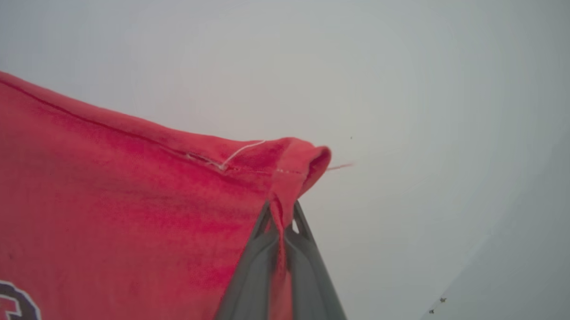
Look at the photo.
> Is point [40, 151] at less than 0.088 m from the camera?
no
> Need depth of point [113, 171] from the camera. Give it in m.
Estimated at 0.193 m.
> In this picture, how far from the camera is point [110, 129] in m?
Close to 0.195 m.
